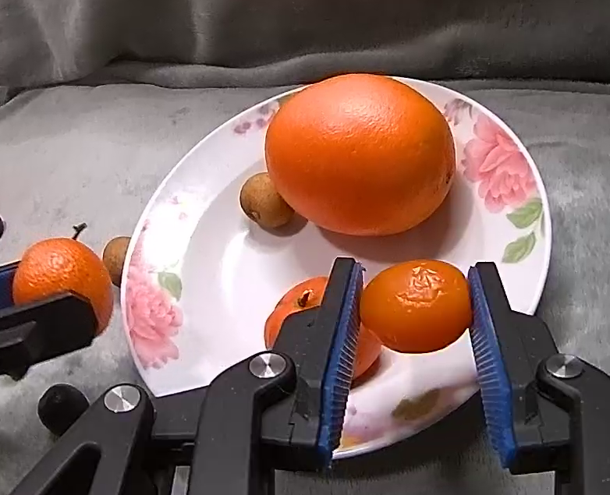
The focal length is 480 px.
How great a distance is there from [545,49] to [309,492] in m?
0.237

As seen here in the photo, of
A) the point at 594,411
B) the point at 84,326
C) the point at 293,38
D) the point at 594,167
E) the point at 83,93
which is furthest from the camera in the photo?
the point at 83,93

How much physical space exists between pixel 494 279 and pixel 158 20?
1.057 feet

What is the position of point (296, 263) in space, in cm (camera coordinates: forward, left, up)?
(21.7, 0.4, -0.7)

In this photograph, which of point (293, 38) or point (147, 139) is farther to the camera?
point (147, 139)

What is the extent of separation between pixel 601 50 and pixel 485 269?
17.0cm

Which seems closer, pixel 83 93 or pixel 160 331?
pixel 160 331

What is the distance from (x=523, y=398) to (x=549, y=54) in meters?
0.211

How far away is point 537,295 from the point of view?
13.9 centimetres

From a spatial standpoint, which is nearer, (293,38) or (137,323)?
(137,323)

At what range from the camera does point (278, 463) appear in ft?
0.258

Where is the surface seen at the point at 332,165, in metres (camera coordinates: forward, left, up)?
(0.169, -0.010, 0.029)

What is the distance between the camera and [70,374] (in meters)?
0.231

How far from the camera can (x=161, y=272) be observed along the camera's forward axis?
0.214 metres

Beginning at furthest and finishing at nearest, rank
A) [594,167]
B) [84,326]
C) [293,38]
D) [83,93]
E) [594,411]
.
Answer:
[83,93], [293,38], [594,167], [84,326], [594,411]

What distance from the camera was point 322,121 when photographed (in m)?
0.170

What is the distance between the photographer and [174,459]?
0.081 m

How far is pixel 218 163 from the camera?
242mm

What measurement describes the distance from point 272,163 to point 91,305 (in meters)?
0.092

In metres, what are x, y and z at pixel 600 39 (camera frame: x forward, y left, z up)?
(0.192, -0.147, 0.102)

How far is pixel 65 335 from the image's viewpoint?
0.449 ft

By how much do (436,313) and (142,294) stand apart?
14.1cm

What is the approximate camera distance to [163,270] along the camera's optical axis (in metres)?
0.216
